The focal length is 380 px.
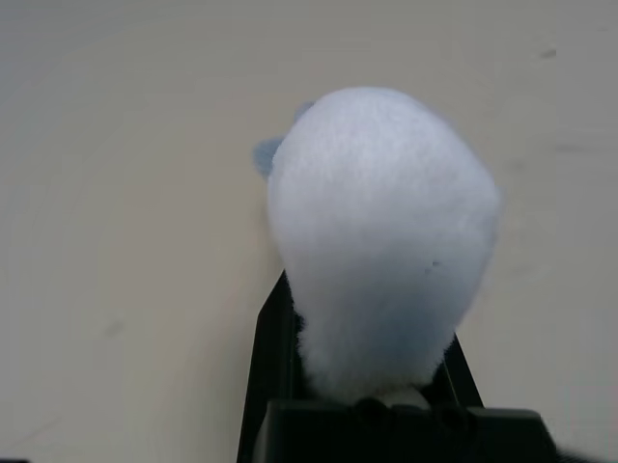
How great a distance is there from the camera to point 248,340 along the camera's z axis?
0.543 feet

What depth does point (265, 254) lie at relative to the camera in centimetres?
18.9

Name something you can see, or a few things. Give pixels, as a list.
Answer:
- white fluffy ball (380, 222)

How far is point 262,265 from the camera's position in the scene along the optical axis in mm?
186
